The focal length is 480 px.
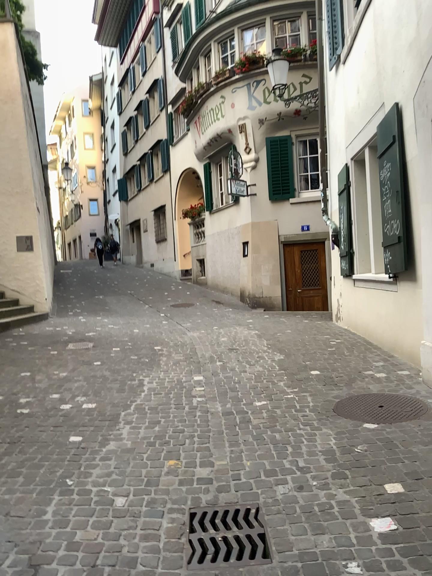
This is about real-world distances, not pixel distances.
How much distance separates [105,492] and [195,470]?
552 millimetres

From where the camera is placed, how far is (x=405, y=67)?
4.33 metres

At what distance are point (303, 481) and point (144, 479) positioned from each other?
0.91m

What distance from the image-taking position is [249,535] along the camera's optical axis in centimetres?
223

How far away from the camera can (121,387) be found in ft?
15.1

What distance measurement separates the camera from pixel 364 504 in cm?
241

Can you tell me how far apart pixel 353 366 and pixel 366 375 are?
0.34 m

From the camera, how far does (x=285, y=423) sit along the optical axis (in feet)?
11.7

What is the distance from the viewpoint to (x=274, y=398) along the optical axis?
13.6ft

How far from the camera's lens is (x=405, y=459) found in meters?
2.83

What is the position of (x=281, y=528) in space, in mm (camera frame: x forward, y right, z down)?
(2254, 311, 1162)

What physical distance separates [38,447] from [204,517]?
4.60 ft

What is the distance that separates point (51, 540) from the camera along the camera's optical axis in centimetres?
219

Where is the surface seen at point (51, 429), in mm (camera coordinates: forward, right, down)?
(3537, -1205, 1092)

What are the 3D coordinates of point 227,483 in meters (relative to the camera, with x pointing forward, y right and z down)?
(2.72, 0.07, 1.15)

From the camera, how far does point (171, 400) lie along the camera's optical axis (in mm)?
4164
